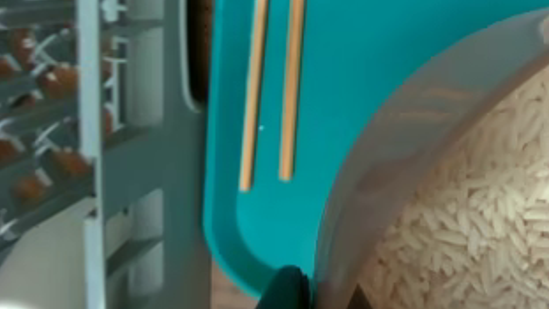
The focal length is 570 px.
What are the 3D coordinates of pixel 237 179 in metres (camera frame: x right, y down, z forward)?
(-0.021, 0.014, 0.346)

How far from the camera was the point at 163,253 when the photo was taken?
32.6cm

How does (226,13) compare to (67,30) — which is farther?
(67,30)

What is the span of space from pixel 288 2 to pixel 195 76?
0.068m

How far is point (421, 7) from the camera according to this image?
0.924ft

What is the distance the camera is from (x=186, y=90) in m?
0.309

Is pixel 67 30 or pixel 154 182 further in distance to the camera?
pixel 67 30

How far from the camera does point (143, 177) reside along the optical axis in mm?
292

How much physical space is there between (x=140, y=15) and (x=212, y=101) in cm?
7.0

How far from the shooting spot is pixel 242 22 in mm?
311

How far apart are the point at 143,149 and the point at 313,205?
10.5cm

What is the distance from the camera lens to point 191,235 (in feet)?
1.148

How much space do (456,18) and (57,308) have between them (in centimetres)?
24.4

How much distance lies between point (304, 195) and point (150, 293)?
0.324 feet

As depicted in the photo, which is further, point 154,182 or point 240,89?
point 240,89

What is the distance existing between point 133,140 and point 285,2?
0.107m

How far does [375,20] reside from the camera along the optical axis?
291mm

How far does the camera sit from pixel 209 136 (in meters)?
0.330

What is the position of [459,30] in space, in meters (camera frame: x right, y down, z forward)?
(0.094, -0.062, 0.279)

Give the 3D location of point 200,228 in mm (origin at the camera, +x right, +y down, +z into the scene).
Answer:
(-44, 44, 358)

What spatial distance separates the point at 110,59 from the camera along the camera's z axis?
0.259 m
